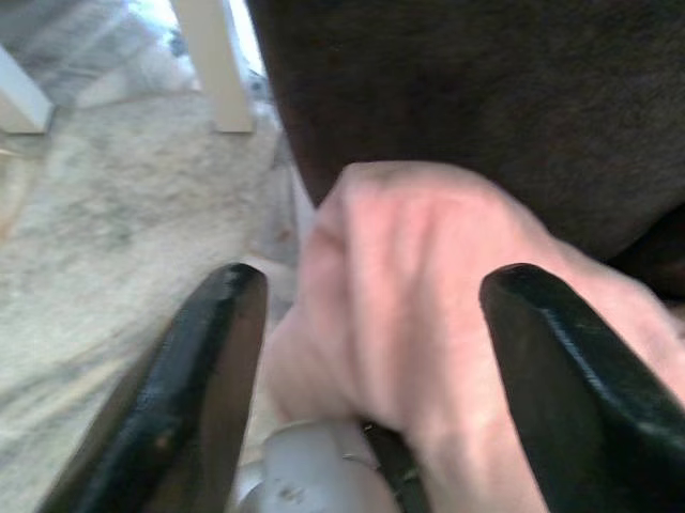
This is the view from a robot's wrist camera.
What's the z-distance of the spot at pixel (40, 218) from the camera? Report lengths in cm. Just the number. 53.8
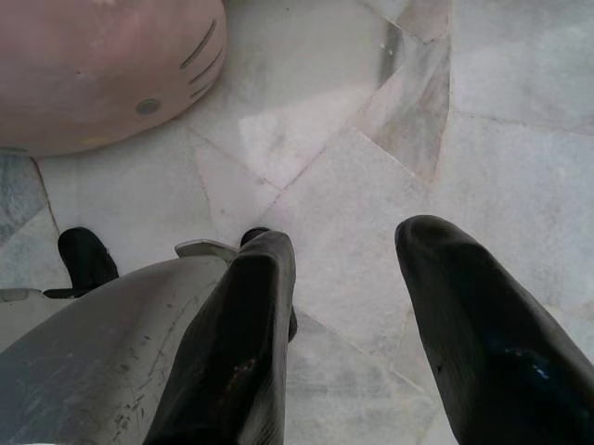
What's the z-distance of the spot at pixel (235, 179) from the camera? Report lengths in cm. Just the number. 61.9
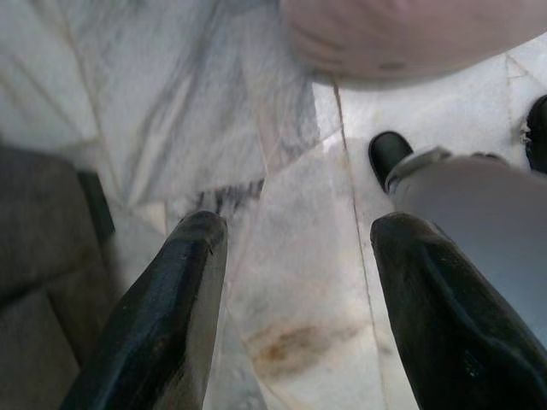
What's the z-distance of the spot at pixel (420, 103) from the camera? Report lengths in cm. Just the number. 57.0
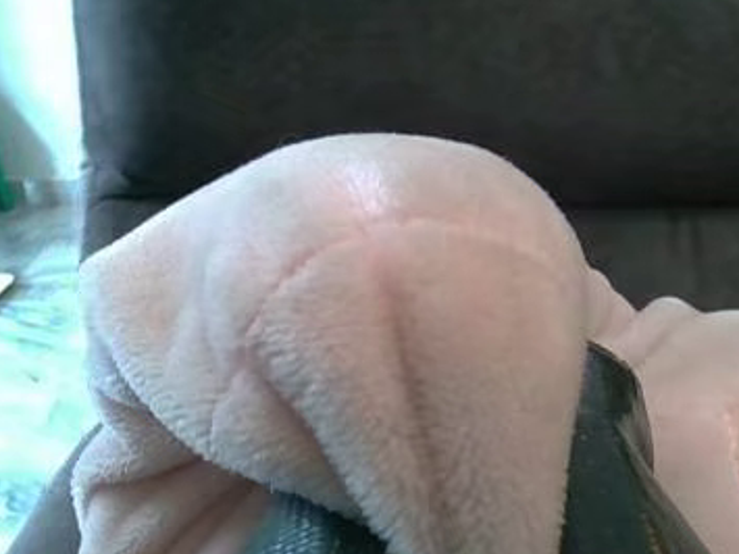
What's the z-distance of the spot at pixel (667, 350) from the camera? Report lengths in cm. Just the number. 12.0
